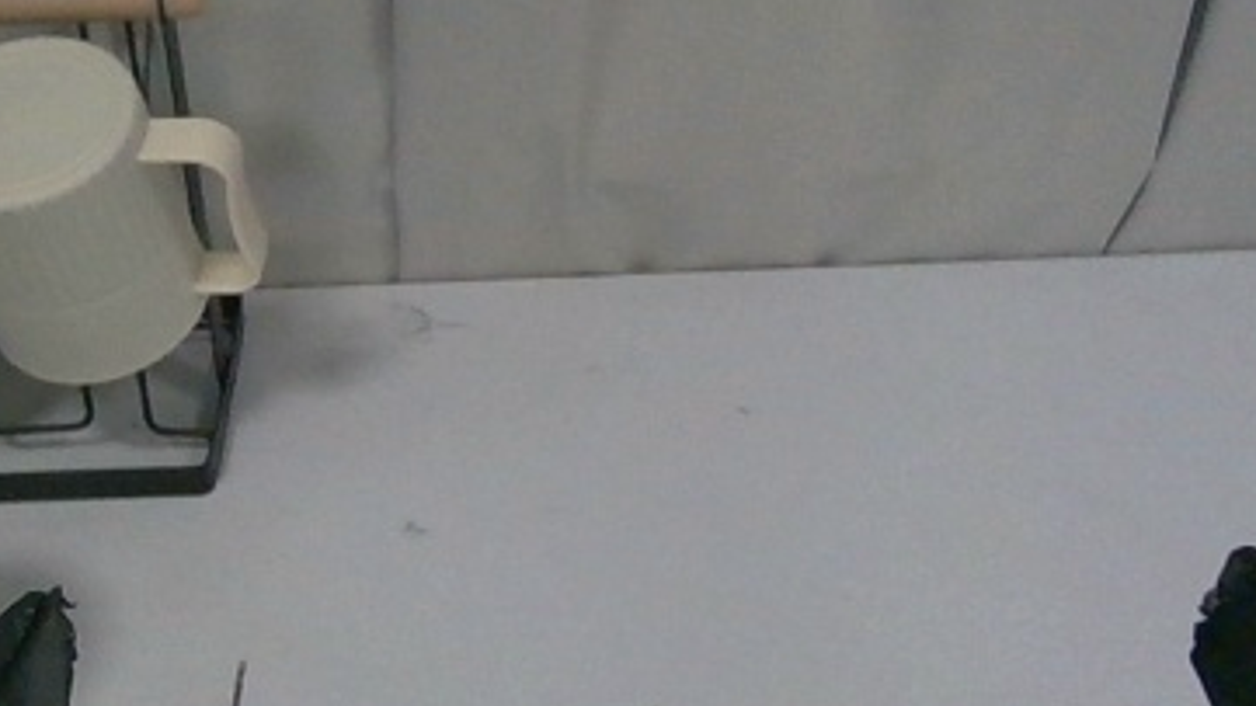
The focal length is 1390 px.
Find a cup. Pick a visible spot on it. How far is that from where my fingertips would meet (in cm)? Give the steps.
Where the fingertips would meet: at (576, 599), depth ≈ 10.0 cm
Cup: at (43, 168), depth ≈ 42.2 cm
Ahead = object depth − fingertip depth = 42.2 − 10.0 = 32.2 cm
Right of the fingertips ≈ -13.7 cm
Down from the fingertips ≈ -5.9 cm
Distance = √(ahead² + right² + down²) = √(32.2² + (-13.7)² + (-5.9)²) = 35.5 cm
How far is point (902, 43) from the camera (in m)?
0.572
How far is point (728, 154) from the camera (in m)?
0.608
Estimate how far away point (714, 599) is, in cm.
46.9
